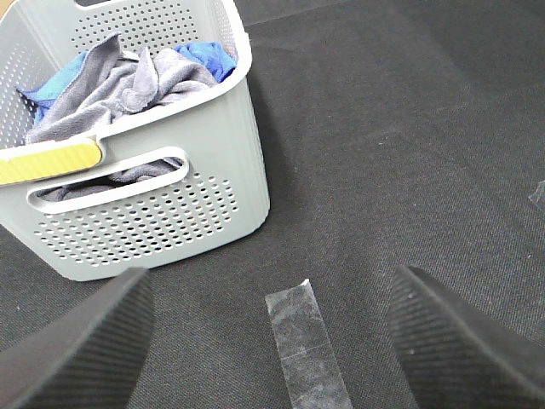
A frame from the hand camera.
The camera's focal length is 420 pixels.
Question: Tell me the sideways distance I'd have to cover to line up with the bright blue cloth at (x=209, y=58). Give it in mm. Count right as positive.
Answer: -68

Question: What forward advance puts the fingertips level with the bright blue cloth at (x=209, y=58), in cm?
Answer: 42.5

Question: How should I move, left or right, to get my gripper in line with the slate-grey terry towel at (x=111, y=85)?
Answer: left

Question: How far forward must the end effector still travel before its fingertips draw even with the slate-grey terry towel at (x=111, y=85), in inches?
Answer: 14.5

